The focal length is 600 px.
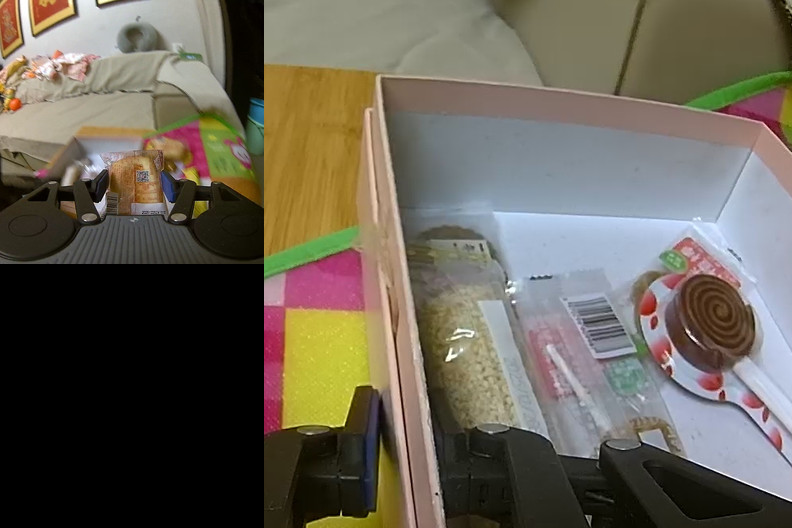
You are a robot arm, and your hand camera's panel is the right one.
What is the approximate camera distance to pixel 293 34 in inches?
21.36

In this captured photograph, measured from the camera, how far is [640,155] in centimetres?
27.3

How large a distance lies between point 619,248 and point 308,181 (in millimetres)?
154

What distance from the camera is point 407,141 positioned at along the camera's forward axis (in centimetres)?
23.9

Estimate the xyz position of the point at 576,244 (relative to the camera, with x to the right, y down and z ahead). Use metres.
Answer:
(0.022, -0.009, 0.274)

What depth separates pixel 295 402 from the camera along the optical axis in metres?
0.178

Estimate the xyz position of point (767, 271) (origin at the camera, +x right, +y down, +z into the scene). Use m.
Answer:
(0.118, 0.004, 0.276)

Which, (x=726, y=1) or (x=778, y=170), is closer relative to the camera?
(x=778, y=170)

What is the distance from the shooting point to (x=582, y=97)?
247mm

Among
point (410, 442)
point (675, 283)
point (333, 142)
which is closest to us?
point (410, 442)

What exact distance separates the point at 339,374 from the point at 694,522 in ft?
0.485

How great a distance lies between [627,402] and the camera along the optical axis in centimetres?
20.6

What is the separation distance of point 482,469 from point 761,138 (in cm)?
24.2

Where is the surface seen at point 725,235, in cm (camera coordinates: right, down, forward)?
(10.5, -1.5, 30.3)

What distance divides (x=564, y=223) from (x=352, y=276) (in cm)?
10.5

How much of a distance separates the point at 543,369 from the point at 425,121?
10.9 cm

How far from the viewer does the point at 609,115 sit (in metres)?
0.256

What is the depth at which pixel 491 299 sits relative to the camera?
194 millimetres

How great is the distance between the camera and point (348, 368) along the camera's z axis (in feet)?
0.641

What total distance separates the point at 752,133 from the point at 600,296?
0.410 ft

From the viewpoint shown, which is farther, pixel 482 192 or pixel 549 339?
pixel 482 192

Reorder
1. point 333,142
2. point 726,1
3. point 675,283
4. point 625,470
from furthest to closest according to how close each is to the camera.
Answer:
point 726,1 → point 333,142 → point 675,283 → point 625,470
